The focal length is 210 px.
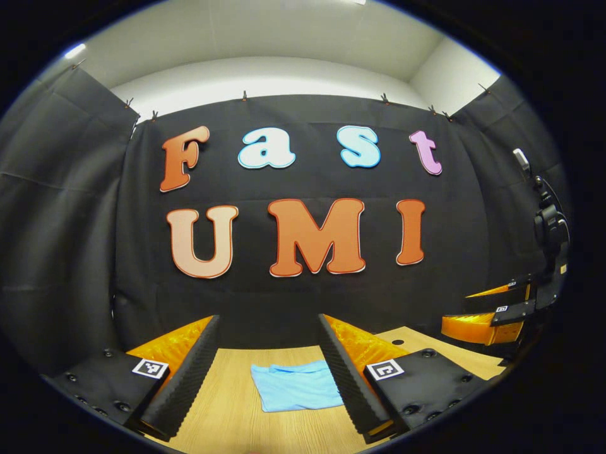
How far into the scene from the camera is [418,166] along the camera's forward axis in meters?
0.852

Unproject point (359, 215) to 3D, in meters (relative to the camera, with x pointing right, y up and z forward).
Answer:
(0.228, 0.053, 0.787)

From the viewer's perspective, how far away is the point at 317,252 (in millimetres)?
758

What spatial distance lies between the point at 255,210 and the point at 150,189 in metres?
0.519

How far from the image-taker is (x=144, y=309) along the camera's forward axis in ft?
1.959

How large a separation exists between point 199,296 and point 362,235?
70.3 centimetres

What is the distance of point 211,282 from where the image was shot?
69.9cm

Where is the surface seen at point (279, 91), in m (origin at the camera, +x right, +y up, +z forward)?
(-0.085, 0.828, 0.853)

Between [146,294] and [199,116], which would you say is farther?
[199,116]

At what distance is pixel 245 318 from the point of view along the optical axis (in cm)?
70.6

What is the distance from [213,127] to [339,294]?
3.313 ft

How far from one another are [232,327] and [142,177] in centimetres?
87.4

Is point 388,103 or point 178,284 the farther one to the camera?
point 388,103

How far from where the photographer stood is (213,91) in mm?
810

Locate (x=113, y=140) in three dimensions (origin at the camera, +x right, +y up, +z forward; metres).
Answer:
(-0.940, 0.535, 0.590)

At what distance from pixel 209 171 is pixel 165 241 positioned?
0.386 metres

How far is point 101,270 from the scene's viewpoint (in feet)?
1.592

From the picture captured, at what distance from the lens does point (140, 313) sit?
0.583 m

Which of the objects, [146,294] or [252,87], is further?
[252,87]

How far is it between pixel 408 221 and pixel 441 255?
0.973 feet

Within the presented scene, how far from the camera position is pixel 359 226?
30.67 inches
